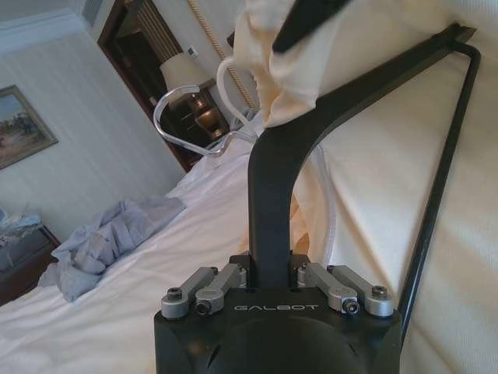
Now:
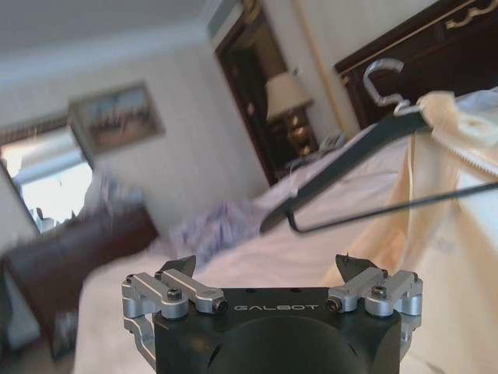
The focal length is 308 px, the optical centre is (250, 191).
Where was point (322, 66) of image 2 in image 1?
[216, 41]
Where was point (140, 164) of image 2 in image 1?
[32, 182]
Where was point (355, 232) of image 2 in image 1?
hidden
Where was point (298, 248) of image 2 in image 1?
[200, 233]
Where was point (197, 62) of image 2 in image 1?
[79, 56]
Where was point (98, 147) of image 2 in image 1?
out of view
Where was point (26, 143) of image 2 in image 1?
out of view
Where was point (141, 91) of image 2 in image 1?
[13, 99]
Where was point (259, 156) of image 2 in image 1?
[173, 149]
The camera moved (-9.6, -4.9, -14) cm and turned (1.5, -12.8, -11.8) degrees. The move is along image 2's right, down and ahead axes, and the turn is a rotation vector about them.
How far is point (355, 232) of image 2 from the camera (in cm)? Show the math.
In image 1: hidden, so can't triangulate
Estimated depth ≈ 73.4 cm
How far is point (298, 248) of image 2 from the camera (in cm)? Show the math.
In image 1: (200, 233)
Lens distortion: small
Corrected for the turn = (200, 233) rotated by (-1.5, 12.8, 11.8) degrees = (260, 237)
Shift in x = 260 - 298 = -38 px
Pixels from centre = 260 - 250 = 10 px
Depth = (focal length · move right - pixels from centre · move ahead) / shift = (308 · (-9.6) - 10 · (-14)) / (-38) = (-2956.8 - (-140)) / (-38) = -2816.8 / (-38) = 74.1 cm
